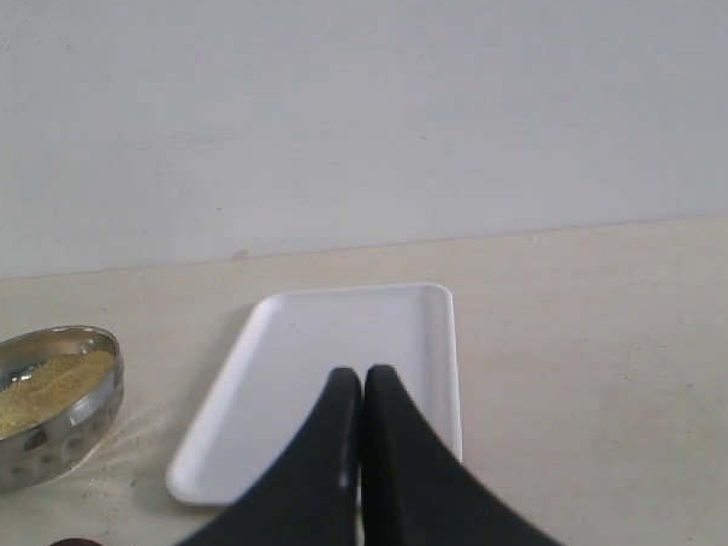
1. please estimate depth for the surface at (527, 148)
In centimetres, please. Leave out the unit.
63.6
2. Which one is closer up, the surface at (17, 324) or the surface at (493, 432)?
surface at (493, 432)
3. How far does the camera sit from the surface at (448, 349)? In centimetres, please. Leave out the unit.
49.5
4. Now find how far the surface at (471, 260) is from the surface at (527, 148). In centimetres, please. Leave out the unit.
13.5
5. Compare the depth of the surface at (51, 545) and the surface at (98, 440). Which is farther?
surface at (98, 440)
6. How far from the camera would you say the surface at (471, 260) is? In centimetres, please. Leave out the unit.
64.5
7. Please give distance of the surface at (17, 324) from the surface at (448, 349). In centimetres, please. Leave out the unit.
46.8
